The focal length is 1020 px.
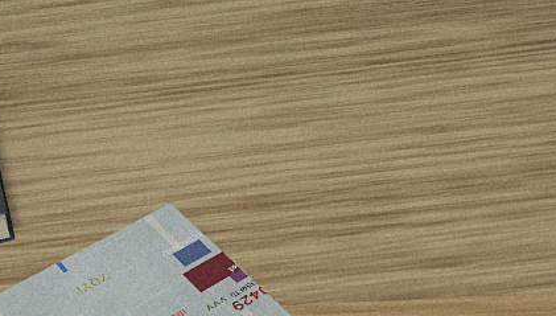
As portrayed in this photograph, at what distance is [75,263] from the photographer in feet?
1.47

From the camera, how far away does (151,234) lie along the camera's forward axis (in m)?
0.46

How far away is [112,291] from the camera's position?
0.43m

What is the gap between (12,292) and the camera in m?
0.44

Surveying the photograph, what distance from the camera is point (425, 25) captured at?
58.1 centimetres

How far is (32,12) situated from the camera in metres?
0.62

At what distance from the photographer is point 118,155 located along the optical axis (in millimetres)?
508

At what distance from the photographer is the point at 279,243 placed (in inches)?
17.74
